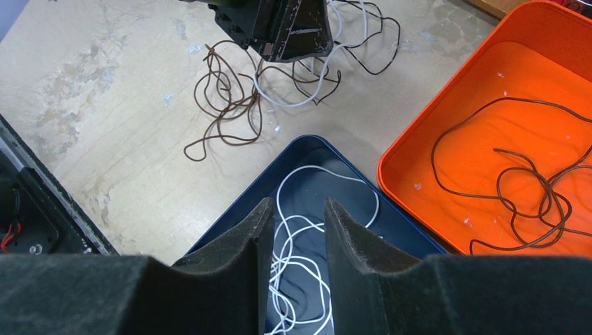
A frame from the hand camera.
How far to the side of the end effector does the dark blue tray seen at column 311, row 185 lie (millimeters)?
12 millimeters right

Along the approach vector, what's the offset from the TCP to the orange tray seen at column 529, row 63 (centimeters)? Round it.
16 centimeters

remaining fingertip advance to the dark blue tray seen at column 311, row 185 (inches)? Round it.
4 inches

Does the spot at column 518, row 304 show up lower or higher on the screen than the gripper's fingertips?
lower

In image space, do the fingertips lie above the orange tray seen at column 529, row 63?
no

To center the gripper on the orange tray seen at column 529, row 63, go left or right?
right

